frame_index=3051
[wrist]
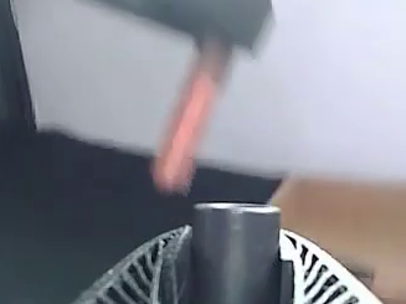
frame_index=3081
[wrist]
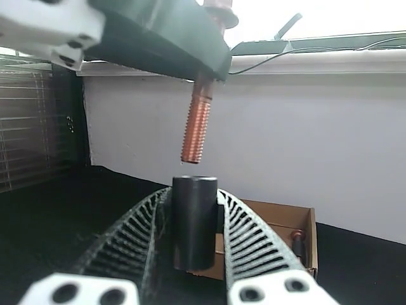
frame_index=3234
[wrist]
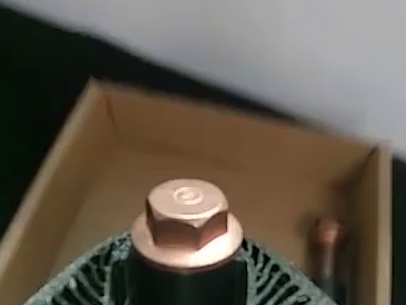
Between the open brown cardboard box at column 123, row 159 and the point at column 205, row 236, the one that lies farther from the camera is the open brown cardboard box at column 123, row 159.
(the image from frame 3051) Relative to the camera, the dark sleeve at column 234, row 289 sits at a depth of 12 cm.
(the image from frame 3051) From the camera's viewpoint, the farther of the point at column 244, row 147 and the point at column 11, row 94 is the point at column 11, row 94.
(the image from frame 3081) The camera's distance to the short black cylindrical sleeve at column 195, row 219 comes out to 12 cm.
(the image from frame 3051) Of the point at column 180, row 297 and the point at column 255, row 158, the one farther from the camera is the point at column 255, row 158.
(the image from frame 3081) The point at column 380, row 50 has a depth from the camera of 37 cm.
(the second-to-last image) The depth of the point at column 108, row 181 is 74 cm.
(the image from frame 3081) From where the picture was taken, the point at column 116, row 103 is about 70 cm away.
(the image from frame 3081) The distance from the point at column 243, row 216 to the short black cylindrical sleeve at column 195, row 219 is 2 cm.
